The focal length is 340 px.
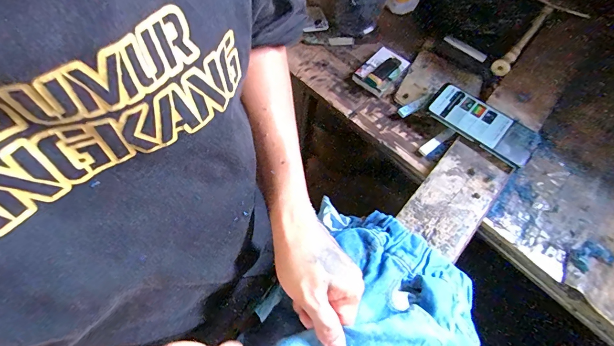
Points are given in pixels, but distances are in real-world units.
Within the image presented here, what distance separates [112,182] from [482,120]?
0.521 metres

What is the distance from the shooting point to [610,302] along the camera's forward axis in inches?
17.96

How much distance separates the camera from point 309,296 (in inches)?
11.78

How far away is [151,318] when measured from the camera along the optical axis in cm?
27.1

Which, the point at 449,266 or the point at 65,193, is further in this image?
the point at 449,266

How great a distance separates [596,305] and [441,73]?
41.8cm

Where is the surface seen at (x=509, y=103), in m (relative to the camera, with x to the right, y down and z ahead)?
(0.332, -0.113, 0.556)

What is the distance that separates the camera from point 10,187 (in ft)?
0.496

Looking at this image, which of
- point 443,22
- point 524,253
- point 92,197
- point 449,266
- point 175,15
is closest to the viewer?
point 175,15

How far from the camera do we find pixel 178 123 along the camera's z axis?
0.643 ft

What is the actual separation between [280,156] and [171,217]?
12.6 cm

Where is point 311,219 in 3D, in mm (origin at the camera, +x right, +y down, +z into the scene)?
(4, 46, 333)

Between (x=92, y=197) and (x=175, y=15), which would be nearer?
(x=175, y=15)

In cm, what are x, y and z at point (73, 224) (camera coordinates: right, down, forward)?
(-12.7, 2.8, 18.5)

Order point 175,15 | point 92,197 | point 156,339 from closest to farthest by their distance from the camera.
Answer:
point 175,15
point 92,197
point 156,339

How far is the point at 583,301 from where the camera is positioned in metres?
0.458

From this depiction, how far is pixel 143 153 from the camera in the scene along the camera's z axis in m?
0.197

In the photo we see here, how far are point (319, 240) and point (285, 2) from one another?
0.225 metres

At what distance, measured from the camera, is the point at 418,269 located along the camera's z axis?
41.0 cm

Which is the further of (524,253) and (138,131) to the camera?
(524,253)

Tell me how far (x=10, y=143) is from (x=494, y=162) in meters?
0.544

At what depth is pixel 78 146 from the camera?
0.546 feet

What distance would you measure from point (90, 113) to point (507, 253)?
1.962ft
